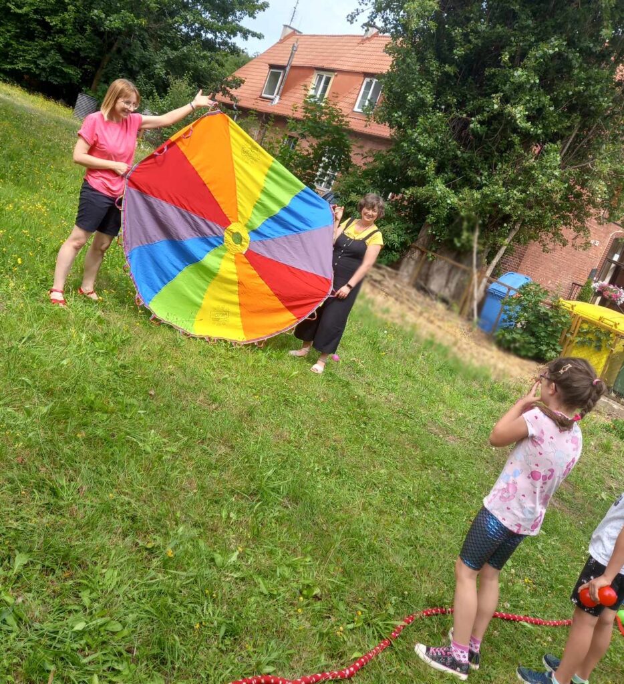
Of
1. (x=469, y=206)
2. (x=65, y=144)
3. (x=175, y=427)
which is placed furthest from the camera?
(x=65, y=144)

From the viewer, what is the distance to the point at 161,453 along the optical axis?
11.3 feet

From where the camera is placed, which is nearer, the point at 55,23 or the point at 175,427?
the point at 175,427

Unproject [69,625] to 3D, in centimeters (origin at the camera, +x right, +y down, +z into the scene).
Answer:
(-93, 109, 233)

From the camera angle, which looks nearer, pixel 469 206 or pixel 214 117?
pixel 469 206

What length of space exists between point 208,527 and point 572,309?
2.22 metres

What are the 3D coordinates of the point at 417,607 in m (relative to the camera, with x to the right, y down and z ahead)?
(0.58, 1.46, 3.32)

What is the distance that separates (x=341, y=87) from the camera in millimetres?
18562

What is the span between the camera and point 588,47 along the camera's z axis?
1422 millimetres

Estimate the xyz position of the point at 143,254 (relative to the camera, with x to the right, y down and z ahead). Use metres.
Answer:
(-1.25, -0.65, 4.48)

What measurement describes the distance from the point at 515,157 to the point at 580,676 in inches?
113

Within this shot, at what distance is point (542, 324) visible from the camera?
4.88ft

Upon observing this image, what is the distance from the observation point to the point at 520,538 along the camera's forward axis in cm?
291

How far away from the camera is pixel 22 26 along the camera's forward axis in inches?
1037

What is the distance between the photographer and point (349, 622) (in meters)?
3.00

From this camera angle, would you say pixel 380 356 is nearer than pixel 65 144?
Yes

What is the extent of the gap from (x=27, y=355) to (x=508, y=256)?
3054mm

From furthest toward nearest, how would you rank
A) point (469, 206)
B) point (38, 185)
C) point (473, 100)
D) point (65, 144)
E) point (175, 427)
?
point (65, 144)
point (38, 185)
point (175, 427)
point (473, 100)
point (469, 206)

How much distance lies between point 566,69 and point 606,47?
13cm

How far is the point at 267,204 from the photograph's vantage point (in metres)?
3.88

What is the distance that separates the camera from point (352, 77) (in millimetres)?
17031

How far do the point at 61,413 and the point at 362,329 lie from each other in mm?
1850

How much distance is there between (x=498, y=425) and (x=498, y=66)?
147 cm
